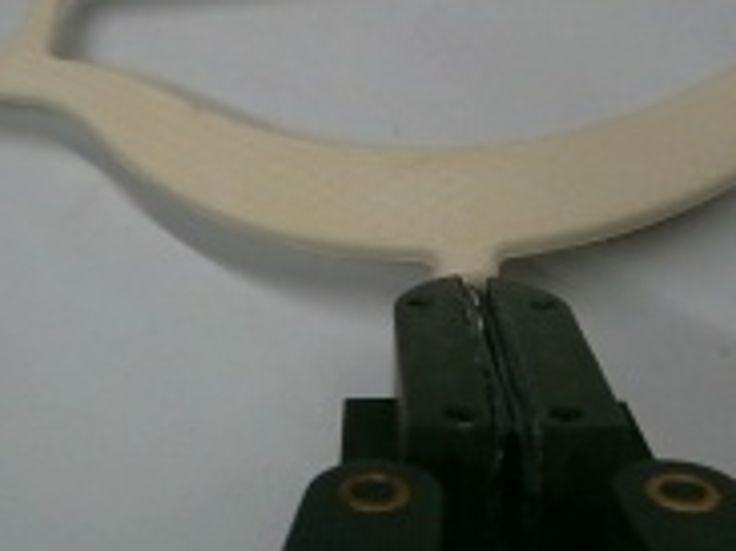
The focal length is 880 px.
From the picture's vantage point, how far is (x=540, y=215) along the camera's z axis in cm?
10.8

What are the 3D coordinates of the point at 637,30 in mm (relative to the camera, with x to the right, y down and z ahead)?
(43, -39, 139)

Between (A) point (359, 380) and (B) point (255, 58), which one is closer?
(A) point (359, 380)

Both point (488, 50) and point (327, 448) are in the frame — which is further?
point (488, 50)

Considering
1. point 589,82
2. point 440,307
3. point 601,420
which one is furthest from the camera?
point 589,82

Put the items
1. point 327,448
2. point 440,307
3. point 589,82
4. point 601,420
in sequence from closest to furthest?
point 601,420, point 440,307, point 327,448, point 589,82

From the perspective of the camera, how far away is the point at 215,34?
155 mm

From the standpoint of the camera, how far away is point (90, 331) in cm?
13.5

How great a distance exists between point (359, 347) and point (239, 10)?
0.075m

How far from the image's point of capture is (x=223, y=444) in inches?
4.87

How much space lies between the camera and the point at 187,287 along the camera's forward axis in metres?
0.135

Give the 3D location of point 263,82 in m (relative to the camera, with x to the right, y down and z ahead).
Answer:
(-0.017, -0.032, 0.149)

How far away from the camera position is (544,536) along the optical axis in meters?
0.072

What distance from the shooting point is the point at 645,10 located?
140mm

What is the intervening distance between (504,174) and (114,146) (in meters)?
0.061

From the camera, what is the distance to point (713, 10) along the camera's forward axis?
13.8cm

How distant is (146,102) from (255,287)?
3.5 centimetres

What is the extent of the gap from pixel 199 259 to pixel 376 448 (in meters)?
0.061

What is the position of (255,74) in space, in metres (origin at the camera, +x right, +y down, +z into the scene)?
(-0.019, -0.034, 0.150)

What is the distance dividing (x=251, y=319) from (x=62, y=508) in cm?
3.8

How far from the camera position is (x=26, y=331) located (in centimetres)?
13.7
